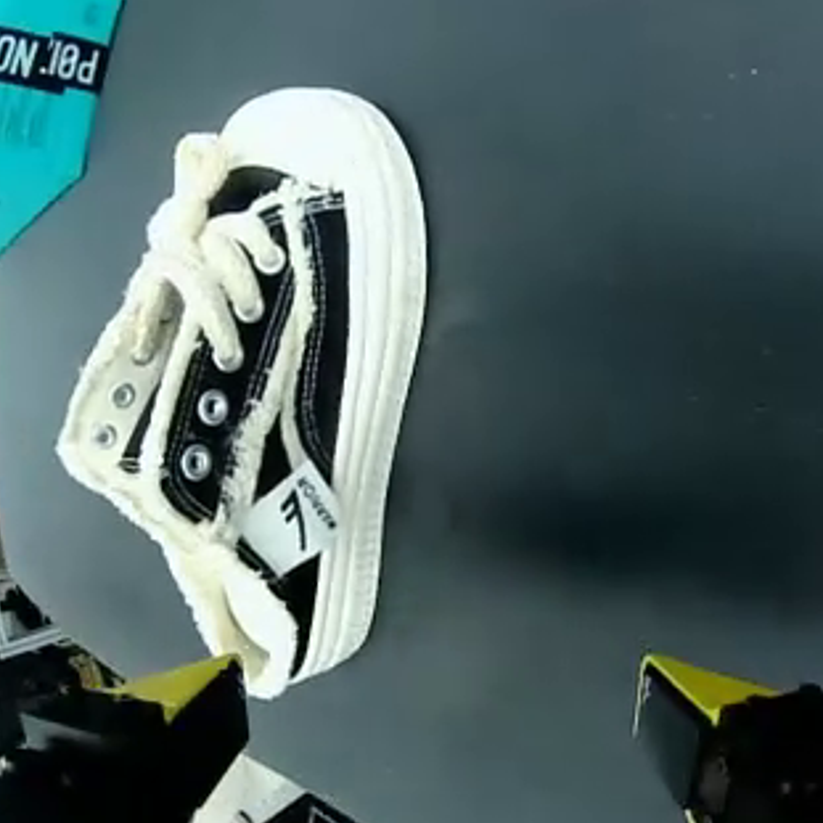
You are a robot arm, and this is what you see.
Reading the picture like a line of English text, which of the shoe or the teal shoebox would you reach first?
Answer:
the teal shoebox
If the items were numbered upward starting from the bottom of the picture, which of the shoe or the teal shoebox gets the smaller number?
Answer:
the shoe
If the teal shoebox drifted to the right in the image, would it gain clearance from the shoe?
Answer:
no
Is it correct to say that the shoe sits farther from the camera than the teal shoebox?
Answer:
no
